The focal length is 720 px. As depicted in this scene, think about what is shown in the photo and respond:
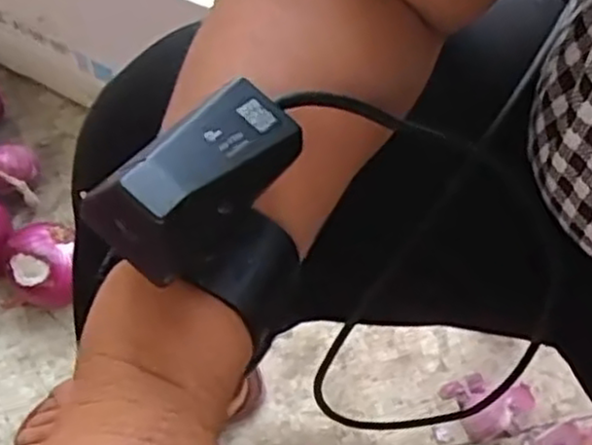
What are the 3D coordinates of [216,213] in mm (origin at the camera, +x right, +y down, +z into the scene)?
(-23, -2, 205)

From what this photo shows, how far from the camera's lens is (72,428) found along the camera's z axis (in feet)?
0.67

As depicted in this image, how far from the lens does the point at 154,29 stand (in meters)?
0.73

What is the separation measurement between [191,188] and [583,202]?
0.507ft

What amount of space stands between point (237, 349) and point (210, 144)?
0.216 ft

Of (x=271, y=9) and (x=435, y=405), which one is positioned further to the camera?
(x=435, y=405)

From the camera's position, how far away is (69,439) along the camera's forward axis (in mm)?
200

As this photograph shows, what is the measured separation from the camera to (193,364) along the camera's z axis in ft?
0.71

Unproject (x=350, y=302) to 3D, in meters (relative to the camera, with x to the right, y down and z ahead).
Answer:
(0.029, 0.043, 0.384)

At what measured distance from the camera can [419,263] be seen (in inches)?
15.28

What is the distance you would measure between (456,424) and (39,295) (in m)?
0.46

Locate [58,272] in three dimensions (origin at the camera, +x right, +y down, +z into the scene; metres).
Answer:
(-0.246, 0.051, 0.733)

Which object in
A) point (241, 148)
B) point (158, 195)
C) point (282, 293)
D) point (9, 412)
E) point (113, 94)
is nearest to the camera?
point (158, 195)

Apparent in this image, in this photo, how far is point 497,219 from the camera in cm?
38.3

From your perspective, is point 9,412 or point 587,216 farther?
point 9,412

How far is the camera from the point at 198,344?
0.717ft

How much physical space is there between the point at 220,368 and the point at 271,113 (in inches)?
3.20

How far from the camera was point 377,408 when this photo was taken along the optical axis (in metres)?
0.75

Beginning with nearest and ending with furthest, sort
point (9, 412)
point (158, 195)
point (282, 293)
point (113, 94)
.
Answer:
point (158, 195), point (282, 293), point (113, 94), point (9, 412)

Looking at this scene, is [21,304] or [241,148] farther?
[21,304]

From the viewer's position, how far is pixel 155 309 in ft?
0.71

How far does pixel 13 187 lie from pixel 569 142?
0.69m

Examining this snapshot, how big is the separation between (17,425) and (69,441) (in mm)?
572
